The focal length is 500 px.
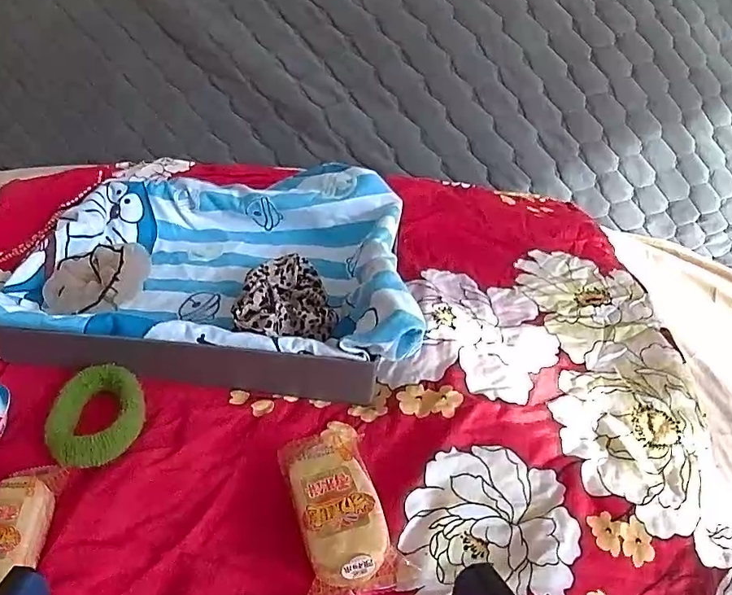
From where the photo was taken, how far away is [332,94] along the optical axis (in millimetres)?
658

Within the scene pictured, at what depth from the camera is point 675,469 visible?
279 mm

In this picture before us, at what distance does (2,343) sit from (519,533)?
38.6cm

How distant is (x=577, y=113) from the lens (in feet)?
2.14

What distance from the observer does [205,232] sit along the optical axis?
0.48 meters

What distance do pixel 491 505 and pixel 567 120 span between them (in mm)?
598

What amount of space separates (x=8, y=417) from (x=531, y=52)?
73.8 centimetres

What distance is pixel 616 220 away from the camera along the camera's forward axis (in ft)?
2.33

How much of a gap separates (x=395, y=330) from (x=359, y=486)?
9.3cm

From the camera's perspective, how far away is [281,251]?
0.46 m

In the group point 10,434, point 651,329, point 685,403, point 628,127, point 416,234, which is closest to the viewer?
point 10,434

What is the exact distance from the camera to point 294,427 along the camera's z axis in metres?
0.29

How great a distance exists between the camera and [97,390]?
30.0cm

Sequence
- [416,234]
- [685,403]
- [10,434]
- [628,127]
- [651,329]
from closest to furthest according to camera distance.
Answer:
[10,434], [685,403], [651,329], [416,234], [628,127]

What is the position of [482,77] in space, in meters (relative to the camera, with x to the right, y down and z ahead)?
(0.173, -0.312, 0.642)

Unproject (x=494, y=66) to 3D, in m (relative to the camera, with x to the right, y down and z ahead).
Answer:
(0.191, -0.329, 0.634)

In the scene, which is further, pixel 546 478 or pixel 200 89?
pixel 200 89

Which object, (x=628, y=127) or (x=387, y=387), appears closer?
(x=387, y=387)

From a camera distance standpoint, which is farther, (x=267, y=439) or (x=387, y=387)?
(x=387, y=387)

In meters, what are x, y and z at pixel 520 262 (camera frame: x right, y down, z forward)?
(0.150, -0.039, 0.472)

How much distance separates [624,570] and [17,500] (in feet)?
1.13

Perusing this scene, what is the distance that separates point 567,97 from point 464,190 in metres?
0.25

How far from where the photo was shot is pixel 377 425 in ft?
0.98
